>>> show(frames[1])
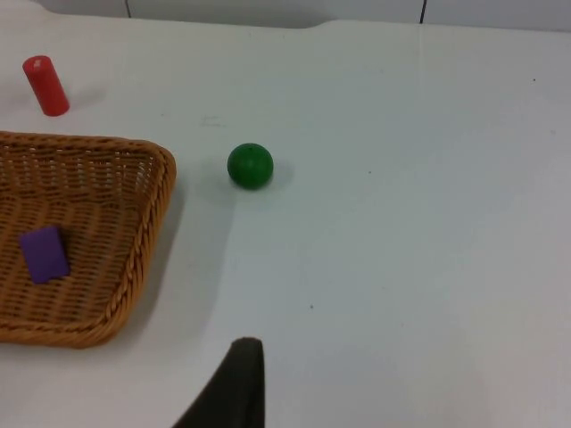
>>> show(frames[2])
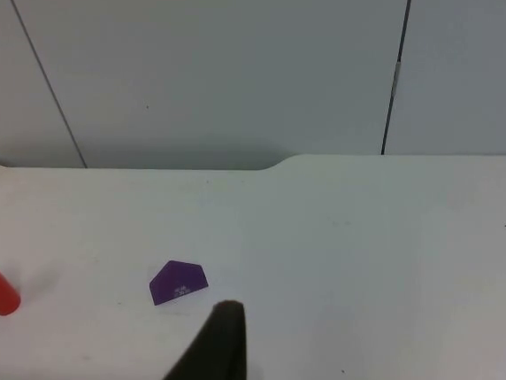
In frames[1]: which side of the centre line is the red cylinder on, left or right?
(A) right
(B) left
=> B
